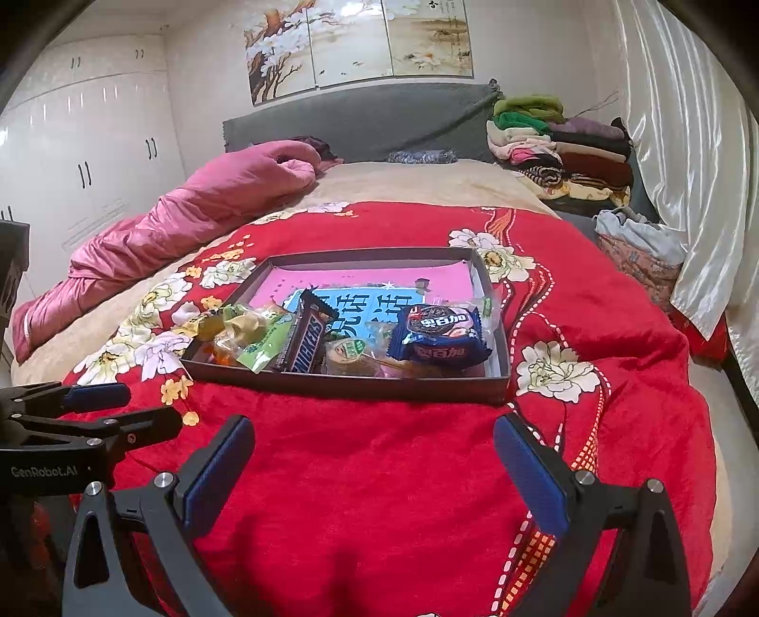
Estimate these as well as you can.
If the picture were reflected across its vertical centre line, is the blue cookie pack then to the left or right of the green packet seen at (263, 343)? Left
For a viewer looking at a mirror reflection of this photo, which item sits on the left-hand side, the green packet seen at (263, 343) or the blue cookie pack? The blue cookie pack
